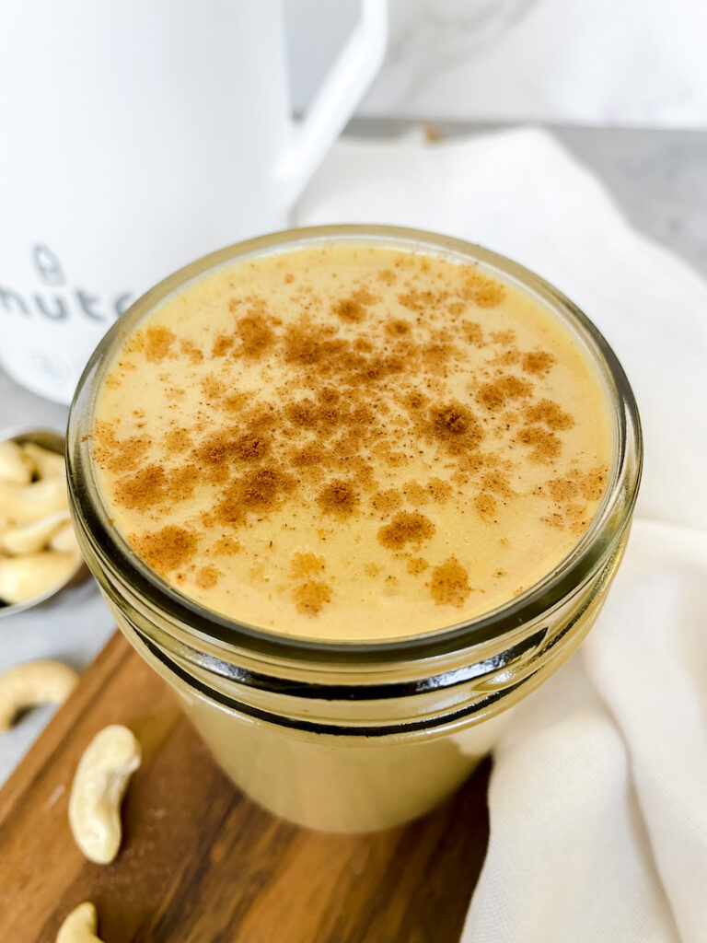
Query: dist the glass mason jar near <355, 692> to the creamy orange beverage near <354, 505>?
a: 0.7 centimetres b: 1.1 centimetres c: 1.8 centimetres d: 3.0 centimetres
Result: d
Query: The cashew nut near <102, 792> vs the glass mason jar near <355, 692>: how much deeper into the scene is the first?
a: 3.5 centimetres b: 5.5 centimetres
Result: b
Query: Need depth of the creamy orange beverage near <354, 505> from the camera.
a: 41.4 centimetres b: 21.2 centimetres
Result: b
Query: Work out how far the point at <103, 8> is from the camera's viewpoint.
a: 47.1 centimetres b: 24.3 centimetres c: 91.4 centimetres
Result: b
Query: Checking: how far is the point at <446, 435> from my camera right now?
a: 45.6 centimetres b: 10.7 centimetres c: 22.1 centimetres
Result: c
